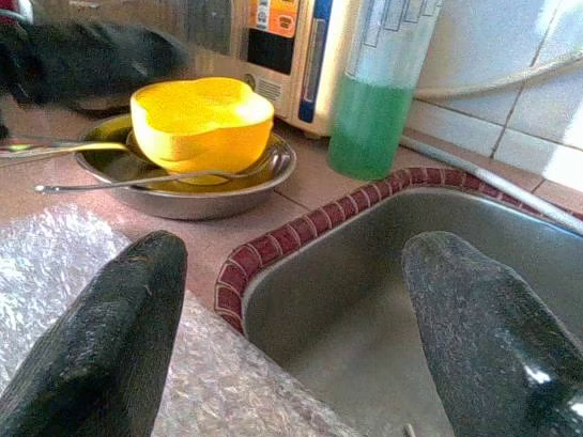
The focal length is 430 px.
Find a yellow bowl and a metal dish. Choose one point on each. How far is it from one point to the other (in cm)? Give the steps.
Yellow bowl: pixel (190, 144), depth ≈ 27.8 cm
Metal dish: pixel (171, 200), depth ≈ 26.6 cm
Difference across the image ≈ 3.8 cm
Depth difference = 27.8 − 26.6 = 1.2 cm
Straight-line distance = √(difference across the image² + depth difference²) = √(3.8² + 1.2²) = 4.0 cm
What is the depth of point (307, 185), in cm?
36.3
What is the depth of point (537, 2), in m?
0.41
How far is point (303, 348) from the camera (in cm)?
36.1
